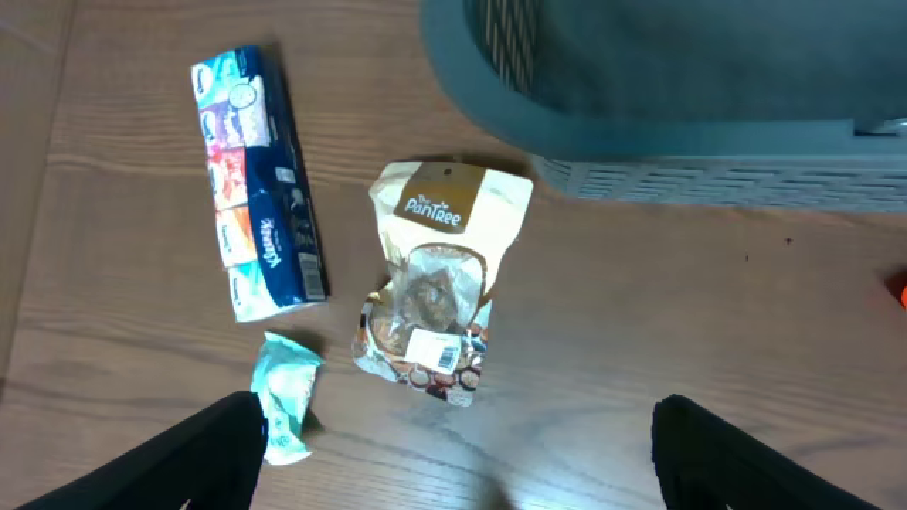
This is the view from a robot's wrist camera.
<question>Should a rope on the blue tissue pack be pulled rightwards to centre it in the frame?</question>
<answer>yes</answer>
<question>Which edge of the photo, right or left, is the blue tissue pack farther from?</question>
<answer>right</answer>
